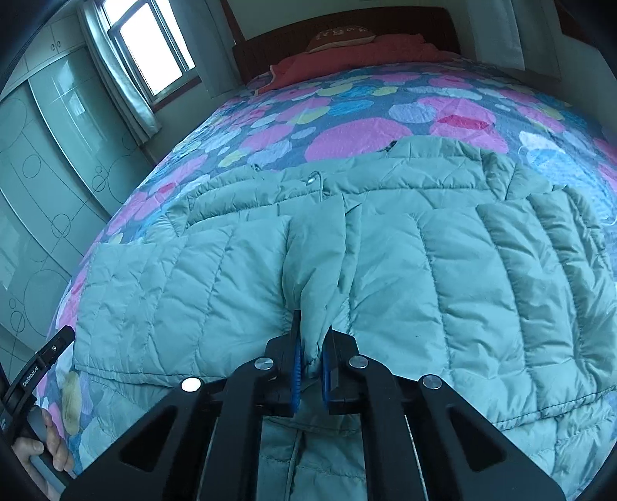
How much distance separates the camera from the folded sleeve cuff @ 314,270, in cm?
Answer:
12.9 cm.
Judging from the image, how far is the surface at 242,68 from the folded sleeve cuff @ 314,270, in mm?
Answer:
Approximately 1741 mm.
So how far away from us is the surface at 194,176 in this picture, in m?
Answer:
Roughly 0.411 m from the viewpoint.
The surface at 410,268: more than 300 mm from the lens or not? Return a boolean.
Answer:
False
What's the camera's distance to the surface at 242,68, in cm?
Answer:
117.0 cm or so.
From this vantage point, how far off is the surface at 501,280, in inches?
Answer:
4.3 in, roughly.
